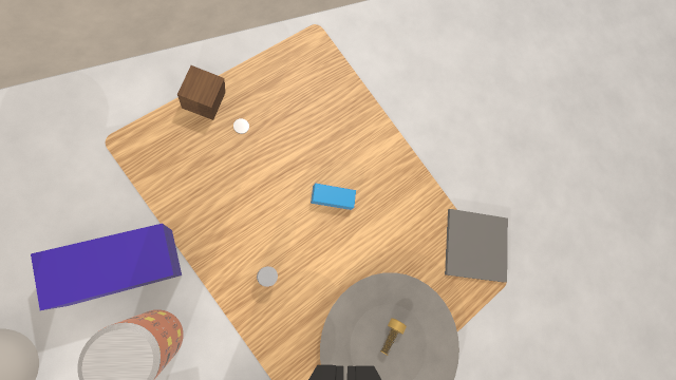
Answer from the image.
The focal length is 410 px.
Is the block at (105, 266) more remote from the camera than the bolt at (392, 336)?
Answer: No.
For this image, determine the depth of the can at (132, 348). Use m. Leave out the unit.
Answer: 0.288
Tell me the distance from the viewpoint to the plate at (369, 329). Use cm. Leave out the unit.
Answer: 45.6
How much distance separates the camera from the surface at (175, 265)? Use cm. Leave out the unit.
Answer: 40.0
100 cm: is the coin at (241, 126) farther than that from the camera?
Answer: No.
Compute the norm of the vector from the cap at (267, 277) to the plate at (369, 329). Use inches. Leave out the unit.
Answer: 5.1
